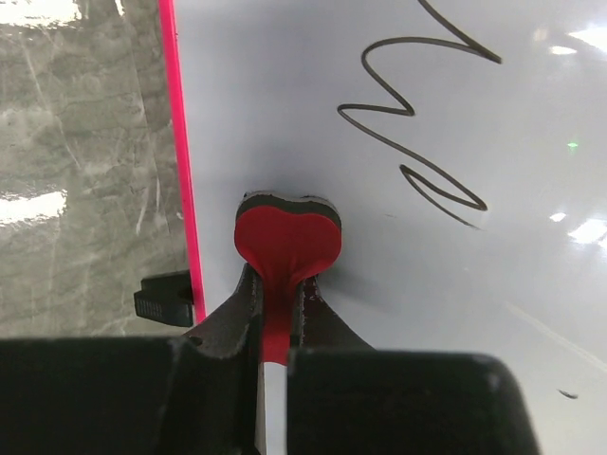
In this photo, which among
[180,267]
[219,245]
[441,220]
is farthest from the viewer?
[180,267]

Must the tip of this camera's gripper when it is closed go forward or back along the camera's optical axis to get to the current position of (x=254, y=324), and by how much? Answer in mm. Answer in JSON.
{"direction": "back", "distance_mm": 63}

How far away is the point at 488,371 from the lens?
31 mm

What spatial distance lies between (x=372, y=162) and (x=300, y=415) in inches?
4.66

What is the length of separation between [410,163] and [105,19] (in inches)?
5.14

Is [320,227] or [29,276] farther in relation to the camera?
[29,276]

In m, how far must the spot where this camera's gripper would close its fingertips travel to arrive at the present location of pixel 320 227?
0.033

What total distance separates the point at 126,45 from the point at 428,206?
0.449 feet

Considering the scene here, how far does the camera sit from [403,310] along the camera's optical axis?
160 millimetres

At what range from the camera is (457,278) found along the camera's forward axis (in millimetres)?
148

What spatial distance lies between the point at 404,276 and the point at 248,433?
10.1 centimetres

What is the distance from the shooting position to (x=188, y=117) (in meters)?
0.149

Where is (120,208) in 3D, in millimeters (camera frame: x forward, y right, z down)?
(175, -86, -10)

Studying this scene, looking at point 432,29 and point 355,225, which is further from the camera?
point 355,225

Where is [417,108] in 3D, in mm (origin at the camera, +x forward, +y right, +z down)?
(127, 40, -42)

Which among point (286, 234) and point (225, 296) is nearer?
point (286, 234)

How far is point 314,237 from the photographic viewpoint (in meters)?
0.125

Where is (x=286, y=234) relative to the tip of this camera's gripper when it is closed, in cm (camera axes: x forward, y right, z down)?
(-2.5, 0.1, -1.6)

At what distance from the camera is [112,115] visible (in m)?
0.158

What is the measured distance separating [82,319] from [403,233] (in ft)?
0.545

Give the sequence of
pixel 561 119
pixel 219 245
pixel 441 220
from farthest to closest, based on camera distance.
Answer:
1. pixel 219 245
2. pixel 441 220
3. pixel 561 119

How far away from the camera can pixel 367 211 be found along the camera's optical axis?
146mm

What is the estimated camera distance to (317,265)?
128 mm

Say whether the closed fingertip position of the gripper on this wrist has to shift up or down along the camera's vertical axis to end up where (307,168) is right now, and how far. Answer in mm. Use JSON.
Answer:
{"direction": "up", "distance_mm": 42}

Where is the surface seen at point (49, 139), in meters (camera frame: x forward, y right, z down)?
(0.153, -0.105, -0.038)

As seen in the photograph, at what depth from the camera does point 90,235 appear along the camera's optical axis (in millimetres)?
175

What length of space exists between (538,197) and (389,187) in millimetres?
51
